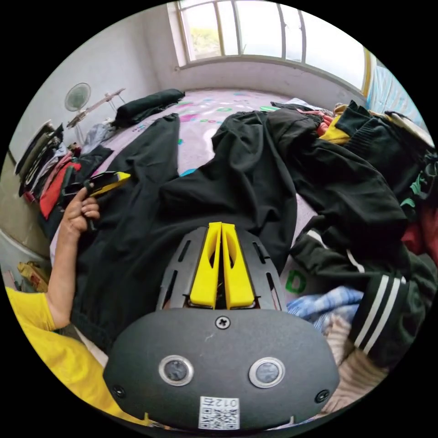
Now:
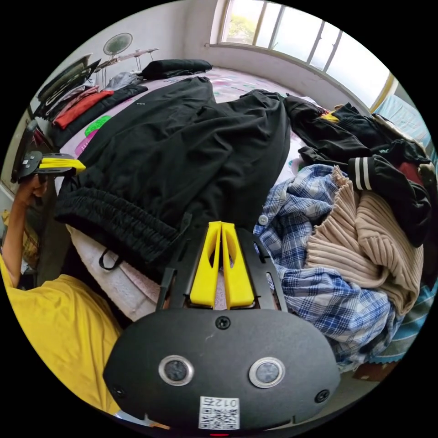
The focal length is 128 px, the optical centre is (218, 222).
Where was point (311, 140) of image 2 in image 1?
[314, 189]
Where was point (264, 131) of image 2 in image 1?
hidden
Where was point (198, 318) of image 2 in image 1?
on the gripper
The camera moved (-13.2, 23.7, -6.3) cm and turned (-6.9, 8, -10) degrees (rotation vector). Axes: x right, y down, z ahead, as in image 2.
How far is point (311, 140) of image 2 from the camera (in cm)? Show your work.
Same point in image 1: (314, 189)
Lens distortion: too large to triangulate
Depth by eye ~ 35.5 cm
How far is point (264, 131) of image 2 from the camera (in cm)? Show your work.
Same point in image 1: hidden, so can't triangulate
Depth by eye ~ 28.2 cm
